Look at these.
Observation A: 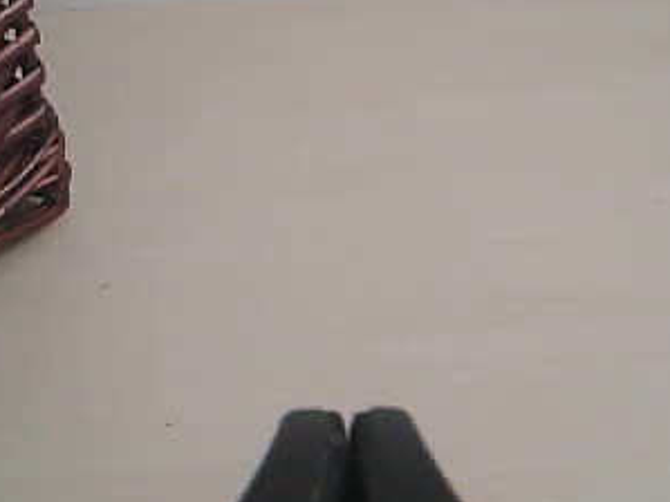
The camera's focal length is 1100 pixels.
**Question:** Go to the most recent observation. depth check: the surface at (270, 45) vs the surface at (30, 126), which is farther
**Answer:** The surface at (270, 45)

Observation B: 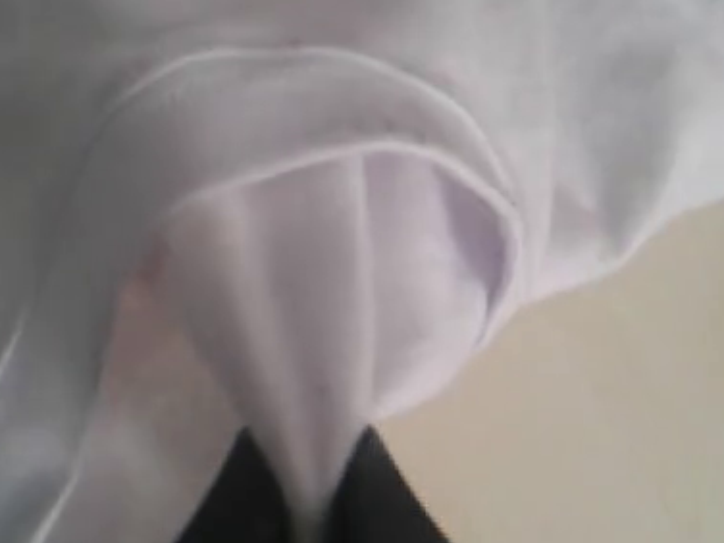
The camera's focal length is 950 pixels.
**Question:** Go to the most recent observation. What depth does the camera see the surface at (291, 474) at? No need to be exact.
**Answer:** 0.10 metres

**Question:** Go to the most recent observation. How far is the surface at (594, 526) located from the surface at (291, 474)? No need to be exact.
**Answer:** 0.19 metres

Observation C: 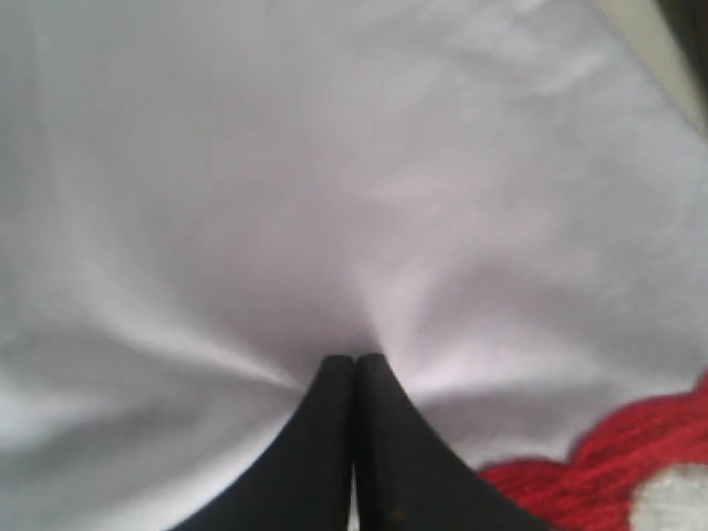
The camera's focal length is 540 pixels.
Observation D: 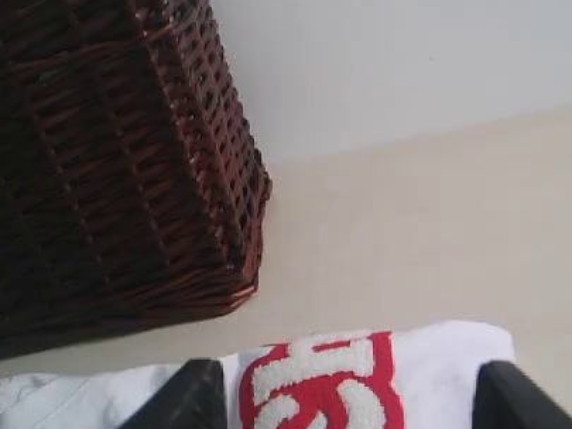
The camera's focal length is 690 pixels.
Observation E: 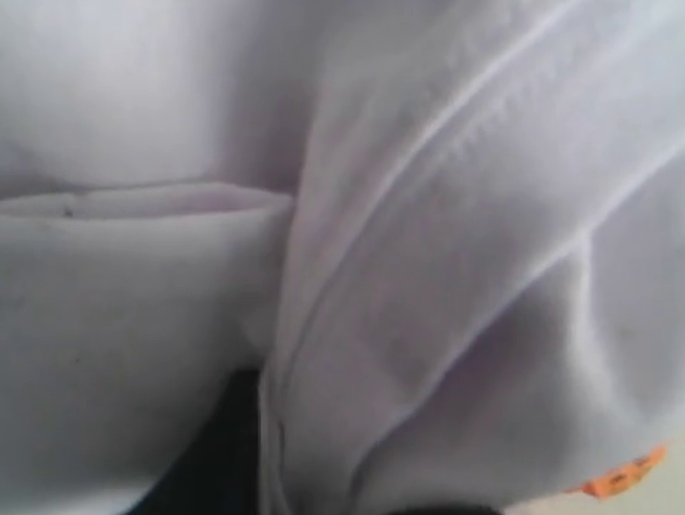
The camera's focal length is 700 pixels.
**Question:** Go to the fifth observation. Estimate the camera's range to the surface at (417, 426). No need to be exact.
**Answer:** 0.09 metres

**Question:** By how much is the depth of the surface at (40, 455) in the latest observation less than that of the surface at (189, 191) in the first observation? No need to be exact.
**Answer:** 0.42 metres

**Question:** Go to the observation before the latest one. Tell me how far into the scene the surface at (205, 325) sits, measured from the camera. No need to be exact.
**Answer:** 0.50 metres

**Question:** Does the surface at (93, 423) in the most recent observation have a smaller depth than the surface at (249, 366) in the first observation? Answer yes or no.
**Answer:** Yes

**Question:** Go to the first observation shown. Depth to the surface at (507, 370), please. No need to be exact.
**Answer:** 0.40 metres

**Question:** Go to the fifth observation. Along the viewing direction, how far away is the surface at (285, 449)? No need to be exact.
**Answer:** 0.09 metres

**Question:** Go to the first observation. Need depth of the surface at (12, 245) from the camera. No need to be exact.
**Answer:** 0.48 metres

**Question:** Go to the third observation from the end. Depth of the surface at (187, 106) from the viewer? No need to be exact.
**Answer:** 0.12 metres

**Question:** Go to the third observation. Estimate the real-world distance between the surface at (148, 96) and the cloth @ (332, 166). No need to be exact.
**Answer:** 0.04 metres

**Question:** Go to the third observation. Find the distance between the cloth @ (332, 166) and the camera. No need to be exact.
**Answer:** 0.13 metres

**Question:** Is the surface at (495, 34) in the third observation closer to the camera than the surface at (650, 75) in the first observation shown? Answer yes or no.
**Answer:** Yes

